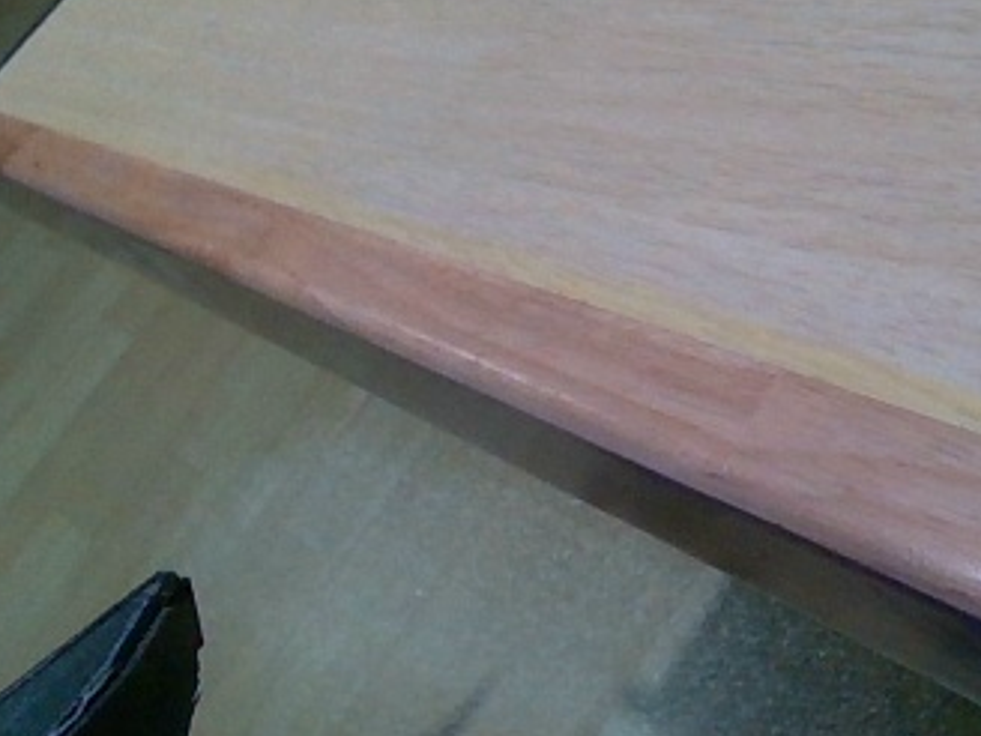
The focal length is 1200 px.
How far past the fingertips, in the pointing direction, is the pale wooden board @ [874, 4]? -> 15.8 cm
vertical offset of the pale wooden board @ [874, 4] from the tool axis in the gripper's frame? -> Up 1.2 cm
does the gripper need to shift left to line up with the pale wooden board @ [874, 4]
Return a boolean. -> False
